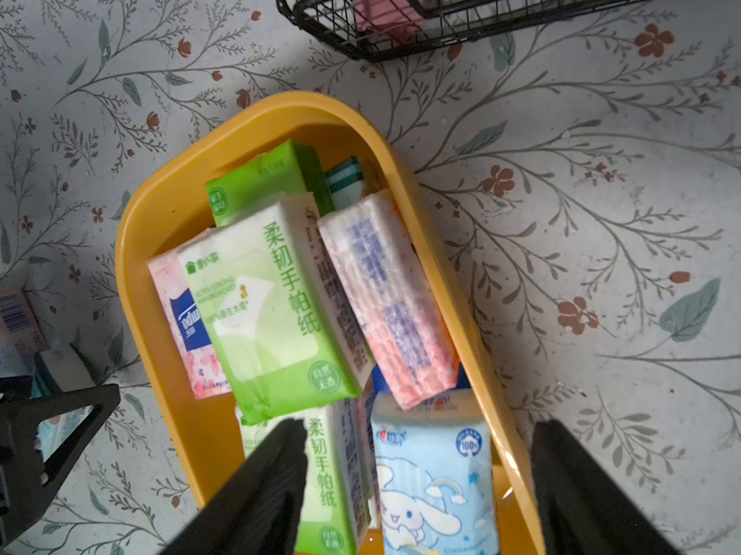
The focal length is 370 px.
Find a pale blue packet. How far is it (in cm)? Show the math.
Pixel: (434, 439)
Opposite edges: (378, 484), (491, 474)
Size in the image = sqrt((491 - 378)**2 + (484 - 474)**2) = 113 px
True size ~ 5.0 cm
Depth = focal length * true size / size in the image = 370 * 5.0 / 113 = 16.4 cm
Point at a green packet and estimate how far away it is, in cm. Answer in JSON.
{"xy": [263, 282], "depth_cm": 16.0}
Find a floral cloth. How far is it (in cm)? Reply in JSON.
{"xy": [692, 167], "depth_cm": 17.6}
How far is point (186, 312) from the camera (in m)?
0.193
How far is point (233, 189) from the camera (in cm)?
17.9
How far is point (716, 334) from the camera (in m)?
0.180
